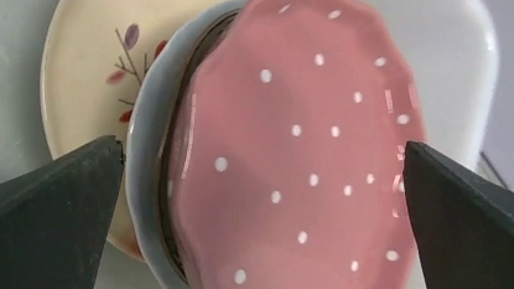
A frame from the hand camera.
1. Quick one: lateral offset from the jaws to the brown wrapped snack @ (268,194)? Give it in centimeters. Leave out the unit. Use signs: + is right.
No brown wrapped snack visible.
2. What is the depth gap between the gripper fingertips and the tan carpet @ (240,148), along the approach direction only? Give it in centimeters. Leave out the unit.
Not in the image.
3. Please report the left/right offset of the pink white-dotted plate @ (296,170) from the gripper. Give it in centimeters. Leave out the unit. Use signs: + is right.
1.3
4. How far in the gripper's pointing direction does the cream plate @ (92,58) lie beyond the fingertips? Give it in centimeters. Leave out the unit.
9.1
